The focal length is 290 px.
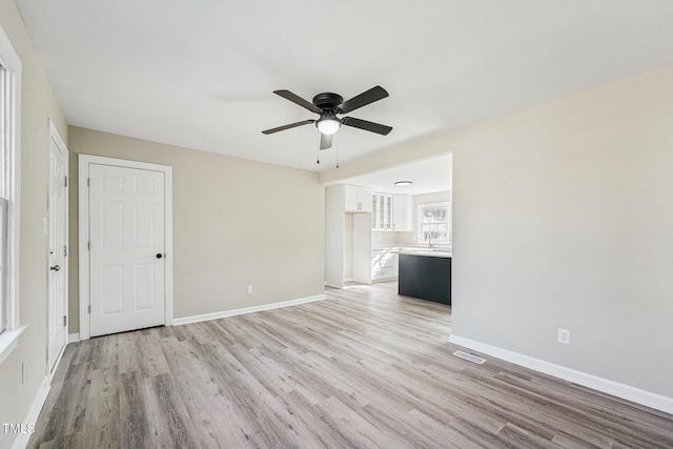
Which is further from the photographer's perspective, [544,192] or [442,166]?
[442,166]

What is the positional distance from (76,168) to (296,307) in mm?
3461

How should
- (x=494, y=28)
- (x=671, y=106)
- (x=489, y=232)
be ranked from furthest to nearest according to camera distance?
1. (x=489, y=232)
2. (x=671, y=106)
3. (x=494, y=28)

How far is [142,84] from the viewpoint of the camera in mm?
2396

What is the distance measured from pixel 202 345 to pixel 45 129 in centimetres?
242

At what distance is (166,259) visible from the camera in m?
3.89

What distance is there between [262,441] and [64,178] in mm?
3418

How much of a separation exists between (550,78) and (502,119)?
0.70 m

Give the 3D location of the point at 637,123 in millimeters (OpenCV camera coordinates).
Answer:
(2265, -759, 2201)

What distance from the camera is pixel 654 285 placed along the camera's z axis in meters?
2.12

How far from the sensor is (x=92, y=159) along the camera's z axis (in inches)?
135

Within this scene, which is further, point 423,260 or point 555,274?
point 423,260

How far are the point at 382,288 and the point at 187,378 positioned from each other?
4.65 m

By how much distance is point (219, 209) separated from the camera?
4352mm

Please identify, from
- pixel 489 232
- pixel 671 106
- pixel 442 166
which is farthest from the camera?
pixel 442 166

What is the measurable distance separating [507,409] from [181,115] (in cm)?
382

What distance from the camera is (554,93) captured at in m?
2.47

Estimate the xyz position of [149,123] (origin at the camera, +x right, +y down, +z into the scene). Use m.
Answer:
(-2.06, -1.11, 3.23)

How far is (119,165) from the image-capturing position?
3600 millimetres

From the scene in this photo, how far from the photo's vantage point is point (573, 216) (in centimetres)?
250

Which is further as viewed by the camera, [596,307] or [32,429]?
[596,307]

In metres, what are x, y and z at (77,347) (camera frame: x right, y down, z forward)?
(-2.78, 1.32, 3.14)

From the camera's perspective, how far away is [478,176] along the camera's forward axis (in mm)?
3141
